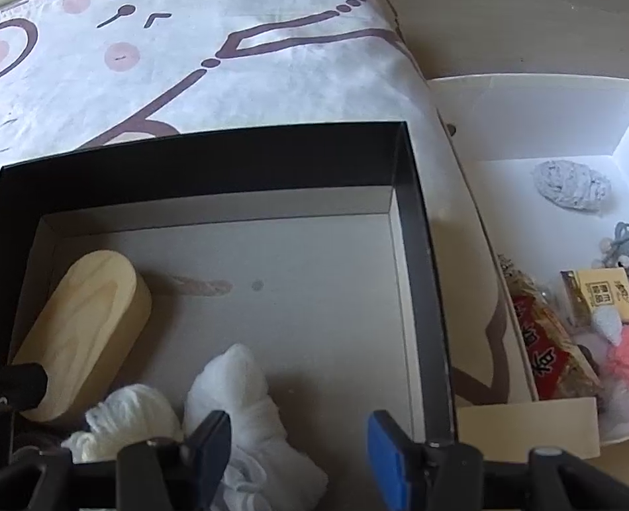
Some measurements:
Q1. what is distance of the surface at (526, 30) to the camera
Measure in cm. Number only.
A1. 63.6

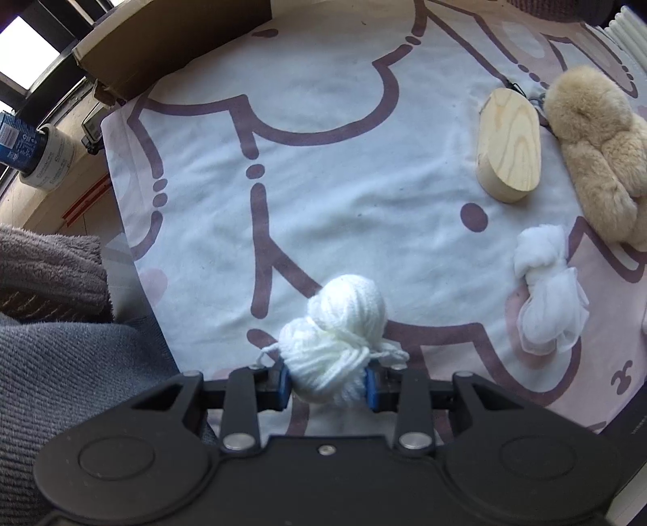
Q2. what is distance of the surface at (236, 415) to the camera
Measure in cm. Number only.
A2. 6.5

